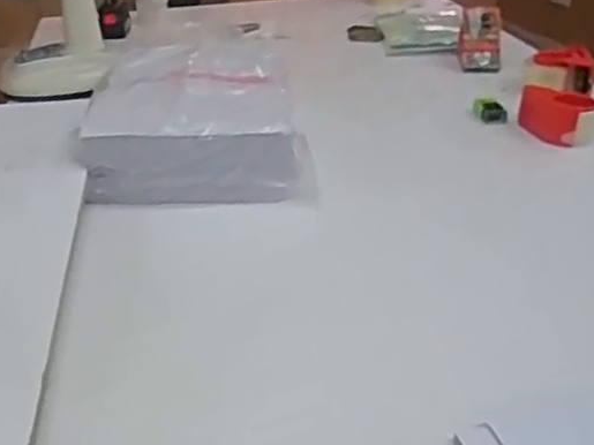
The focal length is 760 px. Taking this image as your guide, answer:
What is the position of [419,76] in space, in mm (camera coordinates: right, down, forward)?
(264, -319, 1695)

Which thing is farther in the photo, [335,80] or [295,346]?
[335,80]

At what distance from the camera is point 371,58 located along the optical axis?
72.20 inches

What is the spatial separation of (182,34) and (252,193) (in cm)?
77.0

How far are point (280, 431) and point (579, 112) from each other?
0.845 m

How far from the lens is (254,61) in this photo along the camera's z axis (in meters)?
1.446

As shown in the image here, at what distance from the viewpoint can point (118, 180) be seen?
1.152 m

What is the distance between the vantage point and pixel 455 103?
1555mm

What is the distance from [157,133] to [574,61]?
0.837 meters

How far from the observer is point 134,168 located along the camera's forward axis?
115.2cm

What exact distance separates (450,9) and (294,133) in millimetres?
1292

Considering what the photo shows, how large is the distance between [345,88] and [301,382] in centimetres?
101.3

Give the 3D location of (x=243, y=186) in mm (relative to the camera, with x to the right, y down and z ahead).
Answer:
(-82, -56, 1155)

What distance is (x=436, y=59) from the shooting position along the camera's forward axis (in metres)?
1.780

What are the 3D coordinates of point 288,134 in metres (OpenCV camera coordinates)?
(-0.013, -0.131, 1.129)

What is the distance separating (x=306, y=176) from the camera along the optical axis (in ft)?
3.782

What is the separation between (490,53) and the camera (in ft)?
5.566

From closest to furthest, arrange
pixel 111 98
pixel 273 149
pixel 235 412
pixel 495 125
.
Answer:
pixel 235 412 → pixel 273 149 → pixel 111 98 → pixel 495 125

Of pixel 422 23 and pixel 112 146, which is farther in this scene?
pixel 422 23

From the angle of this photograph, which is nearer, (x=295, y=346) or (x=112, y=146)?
(x=295, y=346)

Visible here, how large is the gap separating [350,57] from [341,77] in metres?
0.119

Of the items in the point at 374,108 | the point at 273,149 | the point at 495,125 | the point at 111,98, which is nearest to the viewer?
the point at 273,149

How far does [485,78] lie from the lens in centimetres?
160.7
